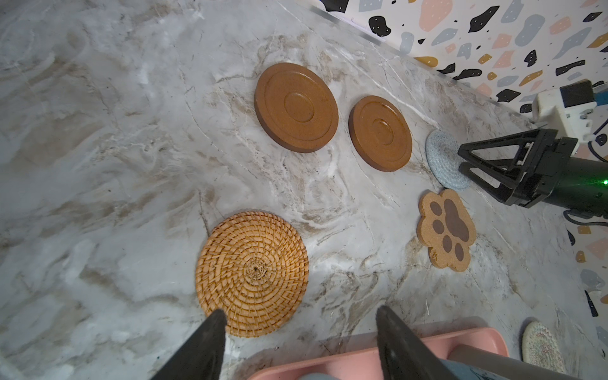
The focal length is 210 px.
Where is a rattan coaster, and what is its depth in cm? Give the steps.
Location: (252, 269)
Edge pixels: (204, 247), (301, 301)
Apparent size = sqrt((301 - 204)^2 + (301 - 247)^2) = 111 px
Physical size ≈ 10.5 cm
Distance = focal length * physical size / apparent size = 210 * 10.5 / 111 = 19.9 cm
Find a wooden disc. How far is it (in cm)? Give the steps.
Location: (294, 102)
Edge pixels: (264, 71), (326, 143)
Apparent size = sqrt((326 - 264)^2 + (143 - 71)^2) = 95 px
Physical size ≈ 10.7 cm
Distance = focal length * physical size / apparent size = 210 * 10.7 / 95 = 23.7 cm
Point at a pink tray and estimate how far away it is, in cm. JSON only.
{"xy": [351, 366], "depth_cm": 21.9}
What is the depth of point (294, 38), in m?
0.30
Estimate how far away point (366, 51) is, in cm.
35.3
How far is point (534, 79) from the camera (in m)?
0.48
